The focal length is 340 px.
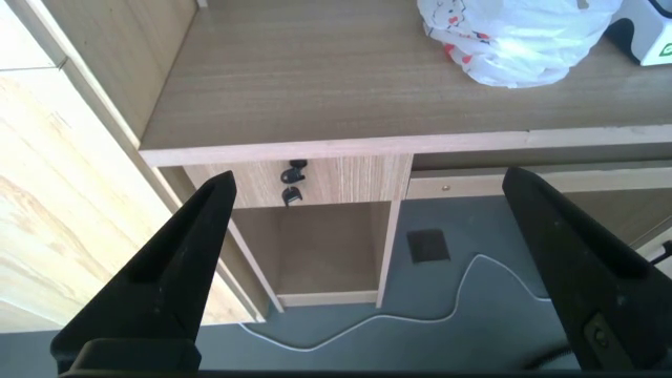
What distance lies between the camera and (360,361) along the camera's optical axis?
950mm

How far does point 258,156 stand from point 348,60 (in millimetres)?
212

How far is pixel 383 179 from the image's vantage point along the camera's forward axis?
1.647ft

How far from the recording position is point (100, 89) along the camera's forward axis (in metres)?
0.353

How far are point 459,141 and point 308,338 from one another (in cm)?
75.4

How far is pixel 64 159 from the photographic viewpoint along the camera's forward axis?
0.407 m

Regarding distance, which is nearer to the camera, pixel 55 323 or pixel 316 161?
pixel 316 161

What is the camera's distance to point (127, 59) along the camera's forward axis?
395 millimetres

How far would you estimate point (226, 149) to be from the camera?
42.5 centimetres

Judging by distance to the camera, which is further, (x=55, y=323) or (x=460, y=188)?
(x=55, y=323)

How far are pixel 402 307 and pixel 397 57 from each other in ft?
2.447

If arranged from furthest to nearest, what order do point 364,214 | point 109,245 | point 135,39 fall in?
point 364,214 → point 109,245 → point 135,39

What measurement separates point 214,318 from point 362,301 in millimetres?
402

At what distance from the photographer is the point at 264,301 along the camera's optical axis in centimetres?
94.7

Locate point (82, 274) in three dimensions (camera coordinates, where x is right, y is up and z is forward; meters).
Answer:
(-0.459, -0.141, 0.637)

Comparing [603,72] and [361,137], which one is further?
[603,72]

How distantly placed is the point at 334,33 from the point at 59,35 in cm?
37.3

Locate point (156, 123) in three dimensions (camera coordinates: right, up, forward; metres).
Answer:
(-0.227, 0.093, 0.445)

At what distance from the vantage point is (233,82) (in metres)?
0.495

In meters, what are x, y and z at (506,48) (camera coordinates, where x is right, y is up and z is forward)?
(0.197, 0.170, 0.402)

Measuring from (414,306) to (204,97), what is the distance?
832mm

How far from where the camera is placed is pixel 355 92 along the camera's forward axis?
47.8 centimetres

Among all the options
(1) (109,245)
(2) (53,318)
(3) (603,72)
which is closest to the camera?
(3) (603,72)
